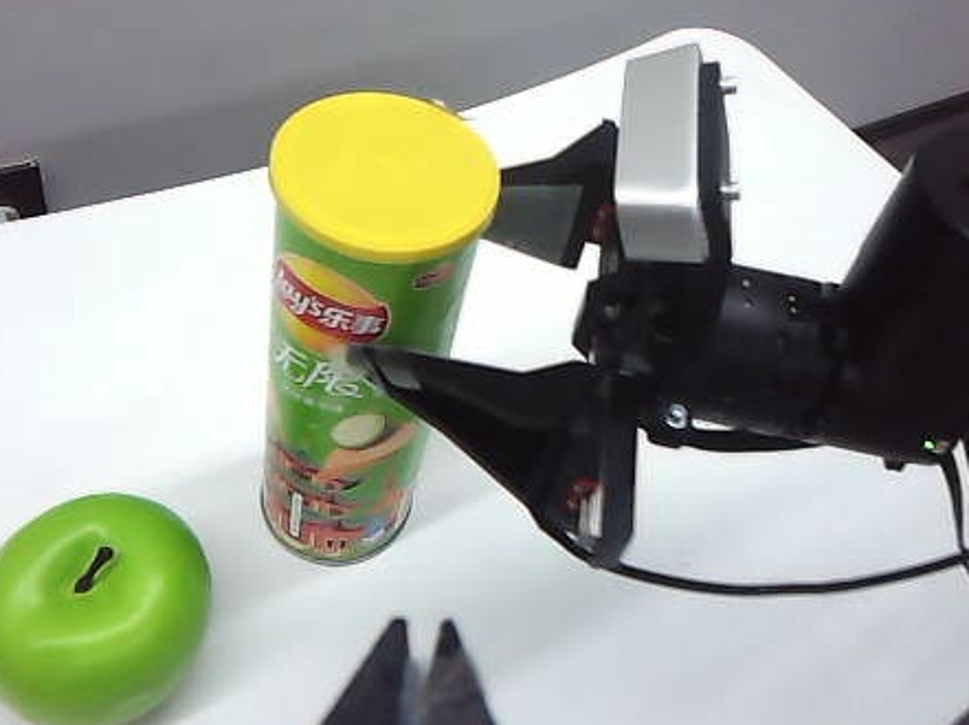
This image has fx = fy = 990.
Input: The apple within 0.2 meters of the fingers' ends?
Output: No.
